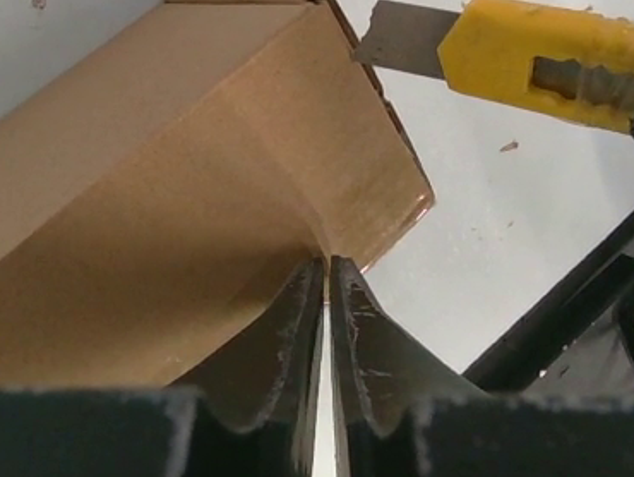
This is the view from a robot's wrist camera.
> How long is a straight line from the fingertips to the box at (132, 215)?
4.3 centimeters
